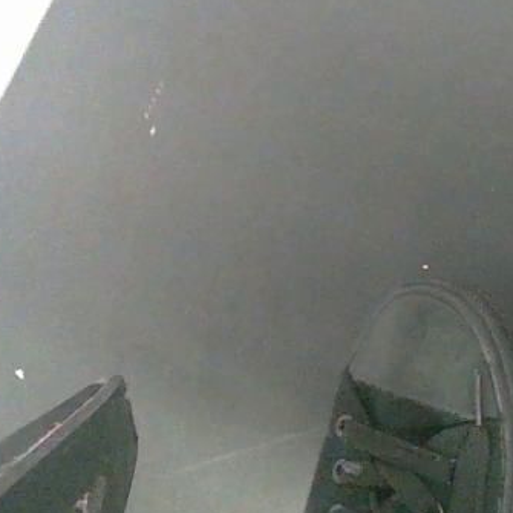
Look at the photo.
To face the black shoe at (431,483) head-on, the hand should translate 2.9 cm to the right and 11.1 cm down.
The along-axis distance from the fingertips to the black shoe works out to 7.8 cm.
